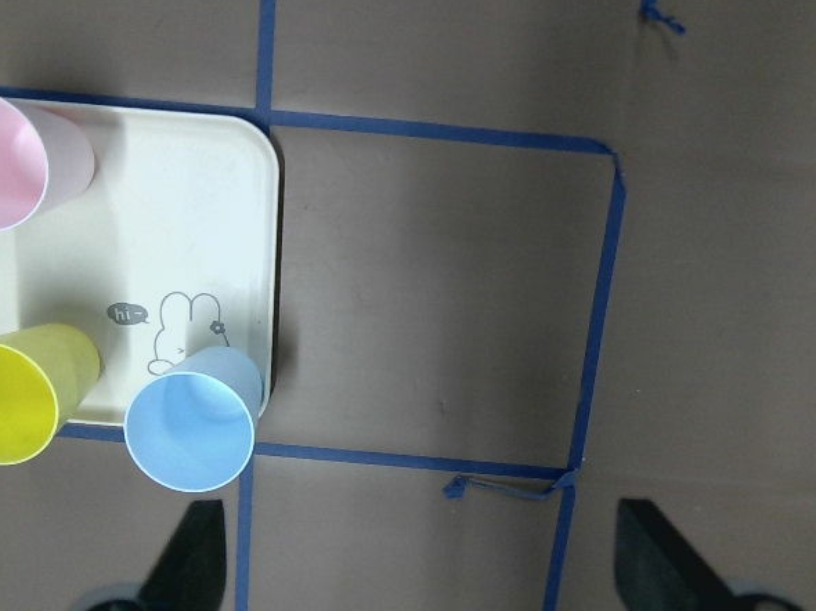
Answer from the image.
How far to go forward till I'm level with the blue cup at column 190, row 423? I need it in inches. Tell me briefly.
Answer:
It's 10.8 in.
The blue cup at column 190, row 423, relative to the gripper: left side or right side? Tell me briefly.
Answer:
Left!
